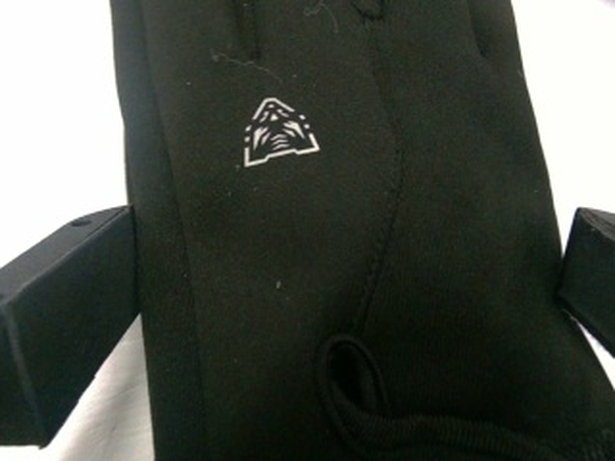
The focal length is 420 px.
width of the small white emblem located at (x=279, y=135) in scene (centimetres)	1.5
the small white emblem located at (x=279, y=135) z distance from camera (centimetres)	10.0
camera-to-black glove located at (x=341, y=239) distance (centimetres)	9.1
